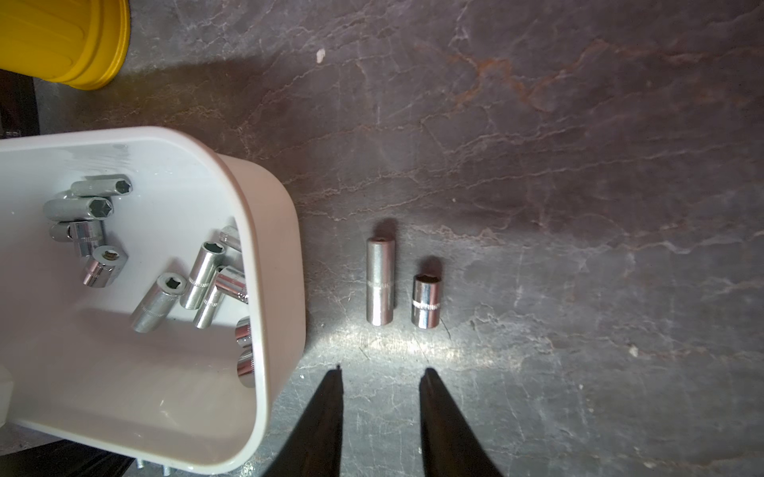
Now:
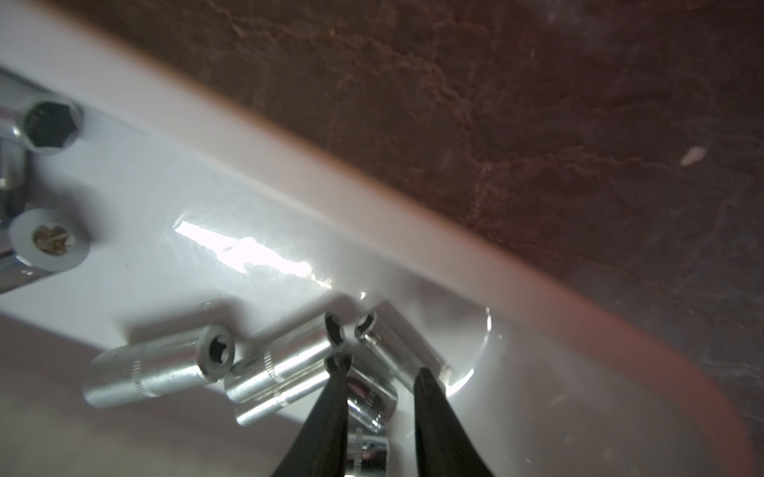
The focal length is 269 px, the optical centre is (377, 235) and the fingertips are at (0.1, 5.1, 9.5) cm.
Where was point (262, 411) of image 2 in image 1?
[206, 314]
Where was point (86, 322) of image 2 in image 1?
[129, 301]
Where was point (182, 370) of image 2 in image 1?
[160, 297]
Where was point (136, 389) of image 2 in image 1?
[150, 316]
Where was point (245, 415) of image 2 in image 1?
[200, 320]
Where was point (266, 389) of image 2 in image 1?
[200, 295]
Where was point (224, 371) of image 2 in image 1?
[178, 292]
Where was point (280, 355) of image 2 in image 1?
[195, 273]
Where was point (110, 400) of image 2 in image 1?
[144, 326]
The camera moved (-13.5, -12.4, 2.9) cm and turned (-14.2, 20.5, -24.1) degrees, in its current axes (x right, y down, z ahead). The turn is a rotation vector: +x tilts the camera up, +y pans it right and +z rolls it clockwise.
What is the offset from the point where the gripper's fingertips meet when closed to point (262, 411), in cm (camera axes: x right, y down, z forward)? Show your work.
In image 1: (206, 314)
Lens distortion: small
Without the rotation = (206, 314) rotated by (14.2, -20.5, 24.1) degrees = (14, 132)
Disparity in y = 132 - 411 = -279 px
Pixels from centre = 132 - 235 = -103 px
Depth = (focal length × move down - pixels from centre × move ahead) / disparity = (269 × (-12.4) - (-103) × 2.9) / (-279) = (-3335.6 - (-298.7)) / (-279) = -3036.9 / (-279) = 10.9 cm
Right of the camera ≈ -4.7 cm
Down from the camera ≈ 6.7 cm
From the fingertips = (right, down, depth) - fingertips = (-4.7, 6.7, 10.9) - (0.1, 5.1, 9.5) = (-4.8, 1.6, 1.4) cm
Would closing now pinch that exact spot? no
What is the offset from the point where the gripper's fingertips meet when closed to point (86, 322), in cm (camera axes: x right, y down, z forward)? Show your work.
In image 1: (129, 301)
Lens distortion: small
Without the rotation = (129, 301) rotated by (14.2, -20.5, 24.1) degrees = (-160, 47)
Disparity in y = 47 - 322 = -275 px
Pixels from centre = 47 - 235 = -188 px
Depth = (focal length × move down - pixels from centre × move ahead) / disparity = (269 × (-12.4) - (-188) × 2.9) / (-275) = (-3335.6 - (-545.2)) / (-275) = -2790.4 / (-275) = 10.1 cm
Right of the camera ≈ -11.0 cm
Down from the camera ≈ 3.1 cm
From the fingertips = (right, down, depth) - fingertips = (-11.0, 3.1, 10.1) - (0.1, 5.1, 9.5) = (-11.1, -2.0, 0.6) cm
Would closing now pinch that exact spot? no
